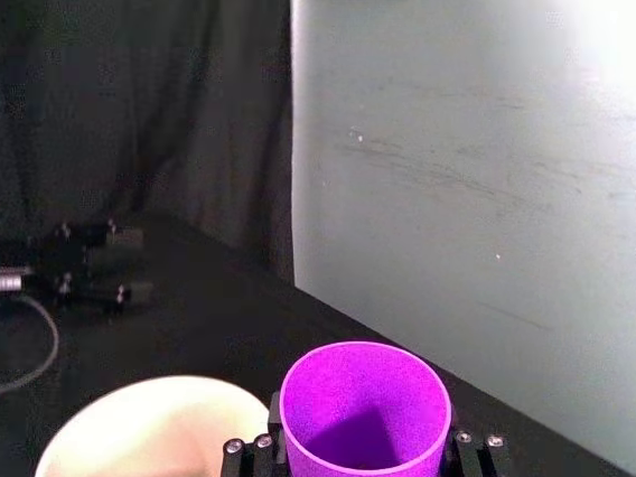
Q: Distance from camera to the cup at pixel 364,423: does it exceed 84 mm? Return a boolean.
A: True
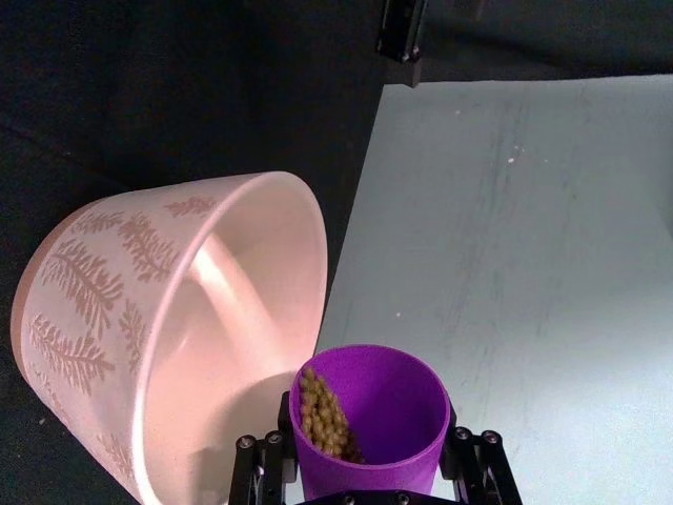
Q: Distance from camera to pixel 362,223: does it exceed 300 mm? Return a boolean.
A: True
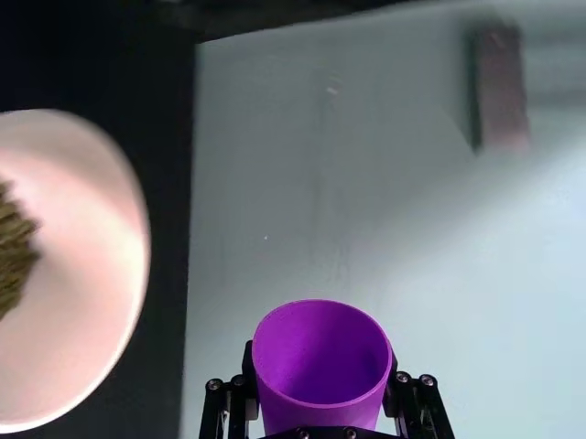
Q: Distance from camera to the bowl at pixel 87,302: does it exceed 260 mm? Return a boolean.
A: False
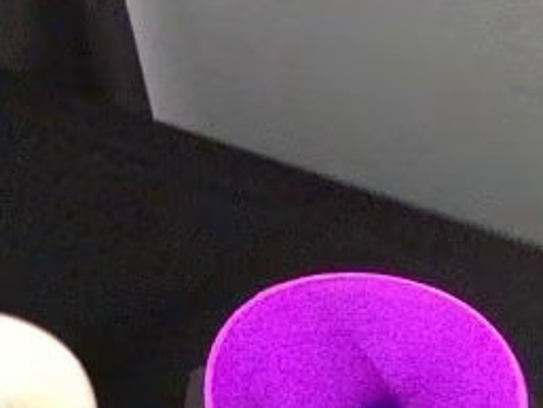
Q: Distance from camera to pixel 125,26: does it exceed 500 mm? Return a boolean.
A: True
